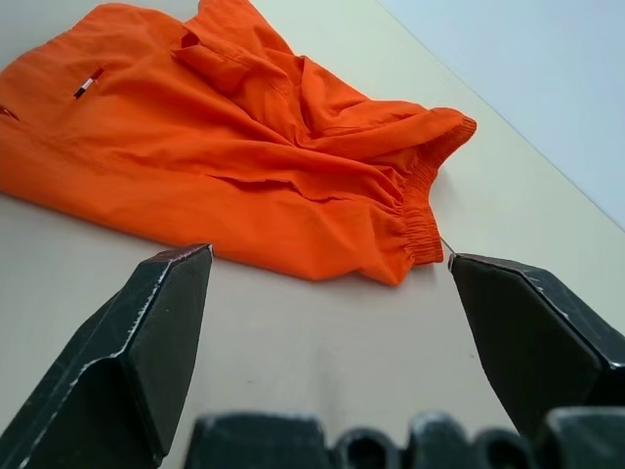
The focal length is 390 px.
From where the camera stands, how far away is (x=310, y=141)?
318 millimetres

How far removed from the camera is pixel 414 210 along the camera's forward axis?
12.58 inches

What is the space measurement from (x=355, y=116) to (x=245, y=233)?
154 mm

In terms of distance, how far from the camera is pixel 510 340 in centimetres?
7.4

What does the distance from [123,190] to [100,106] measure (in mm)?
71

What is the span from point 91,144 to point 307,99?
6.91 inches

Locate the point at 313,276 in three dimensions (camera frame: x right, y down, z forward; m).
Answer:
(0.004, 0.029, 0.261)

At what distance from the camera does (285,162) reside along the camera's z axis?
11.53 inches

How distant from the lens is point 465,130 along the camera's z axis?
344 millimetres

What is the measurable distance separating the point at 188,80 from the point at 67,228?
0.149 meters

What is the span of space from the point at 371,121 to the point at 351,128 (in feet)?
0.073

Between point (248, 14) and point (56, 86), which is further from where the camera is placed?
point (248, 14)

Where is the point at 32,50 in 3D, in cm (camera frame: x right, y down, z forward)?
(-18.8, -12.5, 26.0)

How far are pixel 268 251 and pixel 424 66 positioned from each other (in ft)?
1.384

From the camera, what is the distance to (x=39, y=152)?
8.92 inches

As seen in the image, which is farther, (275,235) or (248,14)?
(248,14)

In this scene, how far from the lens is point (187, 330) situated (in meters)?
0.080

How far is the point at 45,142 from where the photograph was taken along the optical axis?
23.1 centimetres

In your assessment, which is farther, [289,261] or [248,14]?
[248,14]

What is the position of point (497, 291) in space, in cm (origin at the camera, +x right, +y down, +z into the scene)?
(3.9, 1.2, 7.9)

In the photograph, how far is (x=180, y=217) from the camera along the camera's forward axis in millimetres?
241
